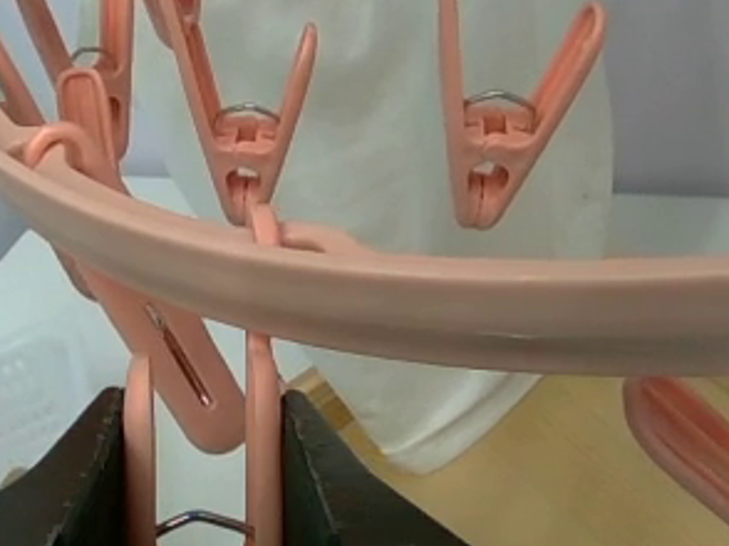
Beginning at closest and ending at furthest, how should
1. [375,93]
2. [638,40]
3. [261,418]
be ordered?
[261,418]
[375,93]
[638,40]

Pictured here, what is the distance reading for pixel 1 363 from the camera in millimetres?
656

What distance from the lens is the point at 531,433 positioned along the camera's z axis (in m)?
0.597

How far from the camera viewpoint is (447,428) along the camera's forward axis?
594 mm

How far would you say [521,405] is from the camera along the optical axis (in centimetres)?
61.6

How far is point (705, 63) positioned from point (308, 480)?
0.615 metres

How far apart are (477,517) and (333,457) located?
468 millimetres

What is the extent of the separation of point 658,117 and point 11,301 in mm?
567

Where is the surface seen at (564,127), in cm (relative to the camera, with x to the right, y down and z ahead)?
(10.0, -7.4, 51.9)

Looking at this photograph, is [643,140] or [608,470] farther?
[643,140]

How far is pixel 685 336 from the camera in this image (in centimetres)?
10.7

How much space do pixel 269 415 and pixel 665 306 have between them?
0.177 feet

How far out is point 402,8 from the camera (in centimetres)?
47.4

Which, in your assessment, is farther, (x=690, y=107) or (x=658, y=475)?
(x=690, y=107)

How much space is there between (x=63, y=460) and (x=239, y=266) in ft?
0.101

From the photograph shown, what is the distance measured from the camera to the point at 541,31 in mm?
483

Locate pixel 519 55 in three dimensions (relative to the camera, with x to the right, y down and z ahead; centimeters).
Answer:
(7.2, -10.4, 48.4)

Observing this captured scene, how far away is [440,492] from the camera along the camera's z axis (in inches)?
22.96

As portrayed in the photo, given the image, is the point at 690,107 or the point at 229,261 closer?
the point at 229,261

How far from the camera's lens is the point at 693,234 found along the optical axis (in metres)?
0.696

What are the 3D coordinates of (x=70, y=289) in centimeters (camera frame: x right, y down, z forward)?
(-26.5, 1.5, 85.0)

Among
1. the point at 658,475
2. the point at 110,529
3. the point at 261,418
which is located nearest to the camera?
the point at 110,529

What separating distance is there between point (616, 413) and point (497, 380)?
6.9 centimetres
